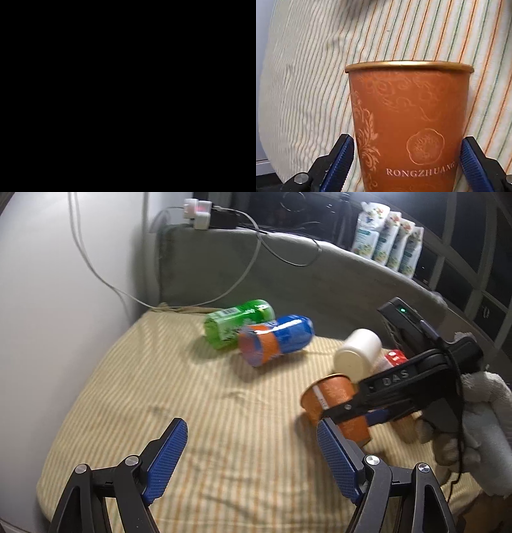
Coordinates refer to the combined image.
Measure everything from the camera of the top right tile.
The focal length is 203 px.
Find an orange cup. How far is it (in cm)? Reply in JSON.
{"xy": [409, 139], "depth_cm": 8.7}
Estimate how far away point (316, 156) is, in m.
0.202
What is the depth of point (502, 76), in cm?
11.2
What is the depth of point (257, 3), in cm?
31.2
